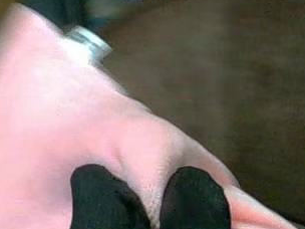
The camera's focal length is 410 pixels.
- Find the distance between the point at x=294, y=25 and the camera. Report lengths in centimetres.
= 57.3
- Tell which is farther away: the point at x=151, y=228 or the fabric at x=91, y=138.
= fabric at x=91, y=138
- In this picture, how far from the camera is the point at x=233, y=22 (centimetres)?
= 59.9
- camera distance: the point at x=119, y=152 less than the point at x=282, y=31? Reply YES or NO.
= YES.
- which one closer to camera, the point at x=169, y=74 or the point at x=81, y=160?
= point at x=81, y=160
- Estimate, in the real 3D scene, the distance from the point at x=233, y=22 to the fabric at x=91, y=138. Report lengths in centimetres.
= 52.3
